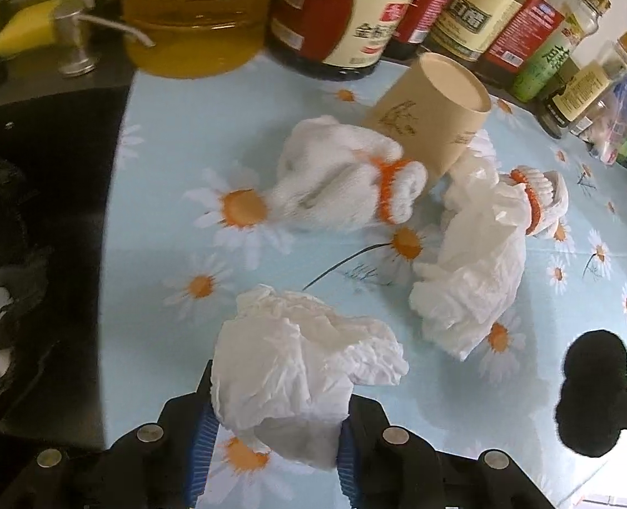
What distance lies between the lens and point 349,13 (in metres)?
0.192

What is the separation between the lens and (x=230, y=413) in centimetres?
8.3

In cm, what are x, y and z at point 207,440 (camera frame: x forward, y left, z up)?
(8.1, 2.8, -5.1)

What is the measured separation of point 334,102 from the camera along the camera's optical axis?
246 millimetres

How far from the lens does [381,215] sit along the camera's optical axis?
0.542 feet

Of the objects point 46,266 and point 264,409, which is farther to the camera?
point 46,266

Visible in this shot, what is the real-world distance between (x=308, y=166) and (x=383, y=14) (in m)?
0.138

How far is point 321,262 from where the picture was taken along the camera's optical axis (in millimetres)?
197

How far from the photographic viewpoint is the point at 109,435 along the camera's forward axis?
0.129m

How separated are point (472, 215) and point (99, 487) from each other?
20.3cm

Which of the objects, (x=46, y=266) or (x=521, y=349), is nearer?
(x=46, y=266)

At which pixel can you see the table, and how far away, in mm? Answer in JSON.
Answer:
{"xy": [174, 225], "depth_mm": 179}

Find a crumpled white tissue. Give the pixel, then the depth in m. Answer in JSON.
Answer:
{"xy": [301, 359], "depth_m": 0.086}

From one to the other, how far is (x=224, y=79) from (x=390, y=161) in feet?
0.464

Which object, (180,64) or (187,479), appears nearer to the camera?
(187,479)

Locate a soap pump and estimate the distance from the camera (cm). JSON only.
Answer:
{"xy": [73, 42], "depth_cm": 17.2}

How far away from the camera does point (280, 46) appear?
236mm

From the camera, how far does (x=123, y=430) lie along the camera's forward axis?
0.134 meters

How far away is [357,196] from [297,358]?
3.80 inches

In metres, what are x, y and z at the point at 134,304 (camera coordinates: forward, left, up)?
(0.158, 0.092, -0.024)

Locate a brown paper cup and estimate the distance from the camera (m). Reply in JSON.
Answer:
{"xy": [433, 114], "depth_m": 0.167}
